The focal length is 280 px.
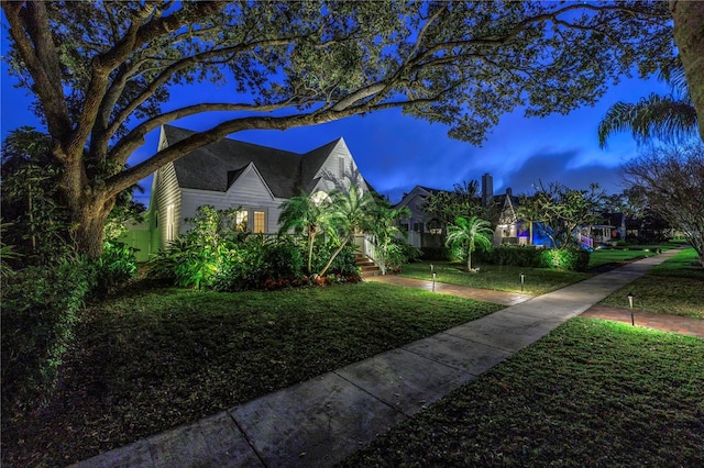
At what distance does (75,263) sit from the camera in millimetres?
6418

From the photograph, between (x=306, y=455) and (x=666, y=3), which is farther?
(x=666, y=3)

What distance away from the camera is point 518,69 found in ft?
29.2

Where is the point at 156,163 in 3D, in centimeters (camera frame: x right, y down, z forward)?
(-535, -194, 764)

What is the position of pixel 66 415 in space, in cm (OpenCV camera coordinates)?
(-275, 176, 269)

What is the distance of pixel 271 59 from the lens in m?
9.93

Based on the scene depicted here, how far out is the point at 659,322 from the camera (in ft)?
19.4

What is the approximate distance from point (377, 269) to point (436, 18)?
9.54 m

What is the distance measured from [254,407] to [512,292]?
8.68 meters

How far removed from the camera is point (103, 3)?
7621 mm

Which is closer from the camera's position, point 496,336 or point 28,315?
point 28,315

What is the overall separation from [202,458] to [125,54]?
7760mm

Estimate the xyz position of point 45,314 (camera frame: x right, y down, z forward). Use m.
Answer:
(-2.95, 0.78, 2.69)

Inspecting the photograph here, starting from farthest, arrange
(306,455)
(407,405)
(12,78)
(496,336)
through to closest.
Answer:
1. (12,78)
2. (496,336)
3. (407,405)
4. (306,455)

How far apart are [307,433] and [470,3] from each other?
10.1 m

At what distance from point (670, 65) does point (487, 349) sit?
8570 millimetres

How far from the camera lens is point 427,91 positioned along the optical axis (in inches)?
407

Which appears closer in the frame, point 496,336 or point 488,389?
point 488,389

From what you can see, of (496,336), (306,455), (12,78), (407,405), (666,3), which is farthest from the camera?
(12,78)

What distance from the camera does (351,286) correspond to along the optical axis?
32.7 ft

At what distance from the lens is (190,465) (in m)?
2.16

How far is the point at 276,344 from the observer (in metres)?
4.52

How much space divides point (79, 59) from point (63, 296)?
951 cm
